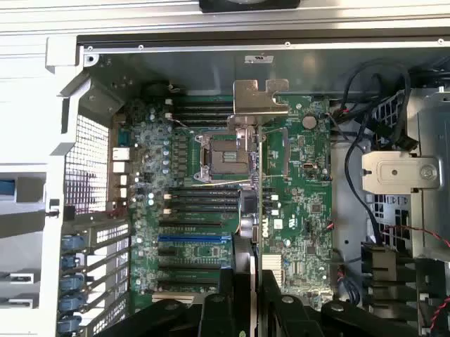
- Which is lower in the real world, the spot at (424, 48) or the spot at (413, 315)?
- It's the spot at (413, 315).
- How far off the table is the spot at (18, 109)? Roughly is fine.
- Its height is 0 centimetres.
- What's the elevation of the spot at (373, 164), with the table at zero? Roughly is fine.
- It's 10 centimetres up.
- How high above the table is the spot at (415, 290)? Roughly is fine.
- Its height is 9 centimetres.
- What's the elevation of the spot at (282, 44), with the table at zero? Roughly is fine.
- Its height is 16 centimetres.
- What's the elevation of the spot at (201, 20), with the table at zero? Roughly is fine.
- Its height is 0 centimetres.
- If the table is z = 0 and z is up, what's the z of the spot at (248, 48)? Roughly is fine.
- It's 16 centimetres up.
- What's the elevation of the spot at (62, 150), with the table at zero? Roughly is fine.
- It's 16 centimetres up.
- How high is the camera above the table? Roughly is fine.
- The camera is at 40 centimetres.
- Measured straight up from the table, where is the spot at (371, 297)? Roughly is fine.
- Its height is 8 centimetres.
